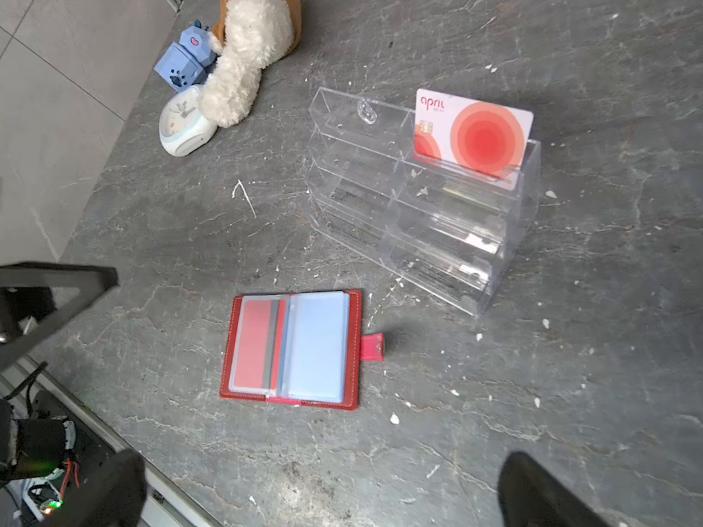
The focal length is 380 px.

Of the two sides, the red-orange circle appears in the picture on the right.
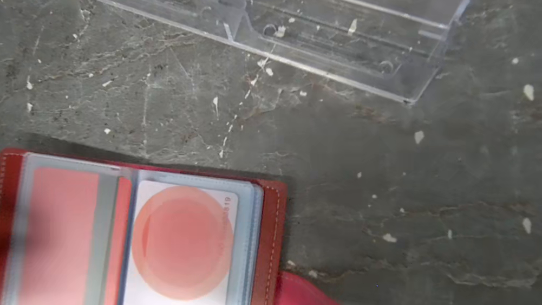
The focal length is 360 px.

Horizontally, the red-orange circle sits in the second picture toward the left.
